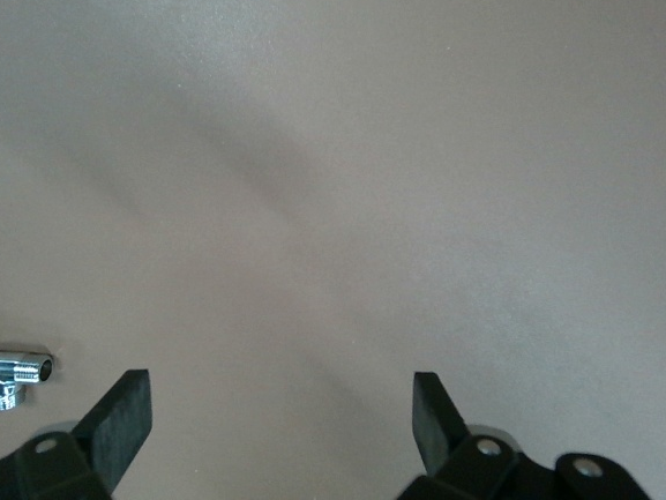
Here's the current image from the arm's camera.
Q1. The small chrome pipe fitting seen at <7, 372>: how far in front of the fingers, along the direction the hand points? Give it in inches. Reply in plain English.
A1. About 4.9 inches, forward only.

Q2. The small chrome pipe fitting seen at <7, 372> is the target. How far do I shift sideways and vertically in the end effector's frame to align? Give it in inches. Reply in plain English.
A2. You'd move 7.4 inches to the left and 1.7 inches down.

